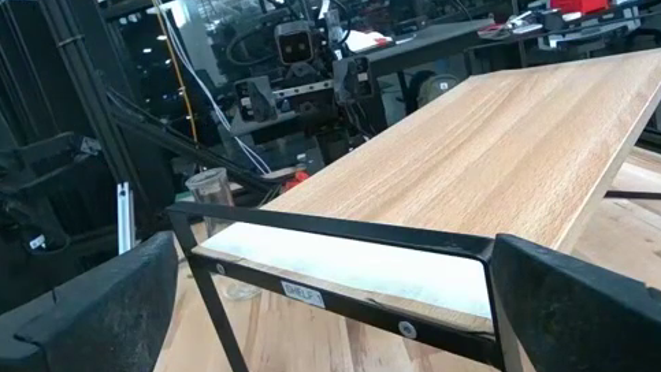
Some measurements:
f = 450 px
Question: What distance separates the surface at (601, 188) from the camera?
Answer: 22.8 cm.

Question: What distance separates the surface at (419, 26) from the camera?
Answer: 160.5 cm.

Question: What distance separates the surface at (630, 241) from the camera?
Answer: 41.5 cm.

